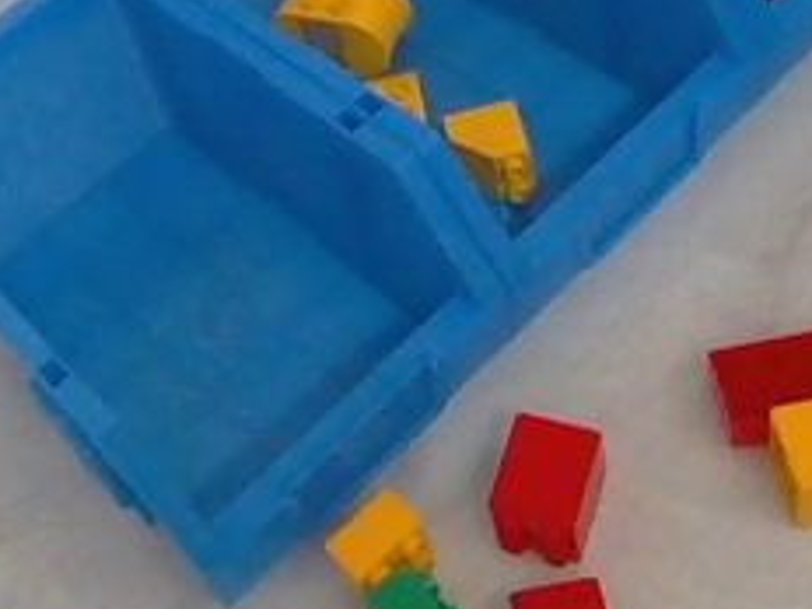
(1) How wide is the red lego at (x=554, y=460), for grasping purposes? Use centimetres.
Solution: ~3.5 cm.
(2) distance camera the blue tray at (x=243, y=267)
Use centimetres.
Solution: ~61.8 cm.
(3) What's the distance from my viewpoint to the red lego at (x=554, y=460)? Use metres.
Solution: ~0.489 m.
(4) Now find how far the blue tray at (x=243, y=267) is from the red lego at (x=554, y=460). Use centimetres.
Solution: ~17.9 cm.
